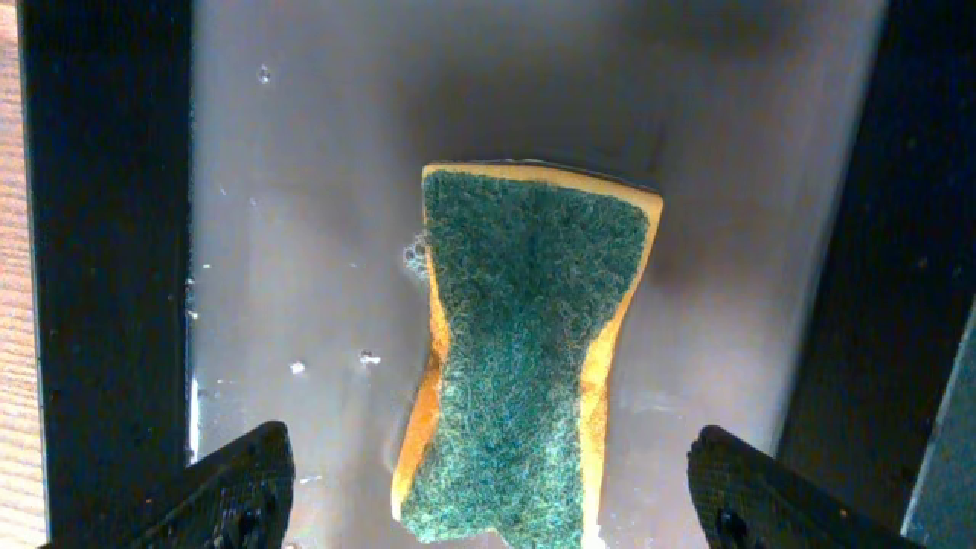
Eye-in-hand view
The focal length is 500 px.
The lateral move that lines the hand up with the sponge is 0.01 m right.
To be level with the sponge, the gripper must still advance 0.03 m.
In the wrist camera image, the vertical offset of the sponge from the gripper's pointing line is 0.03 m up.
